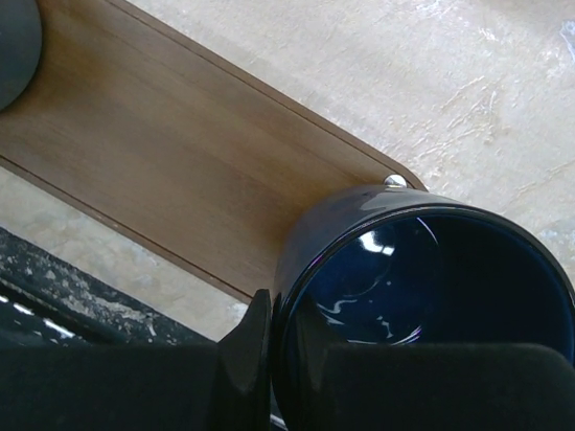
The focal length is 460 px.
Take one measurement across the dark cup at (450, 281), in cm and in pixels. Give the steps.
Physical size ~ 8.0 cm
Opposite edges: (274, 308), (560, 265)
Size in the image = sqrt((560 - 274)**2 + (308 - 265)**2) = 289 px
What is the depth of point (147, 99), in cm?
21.9
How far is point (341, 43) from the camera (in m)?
0.242
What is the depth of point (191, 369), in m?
0.041
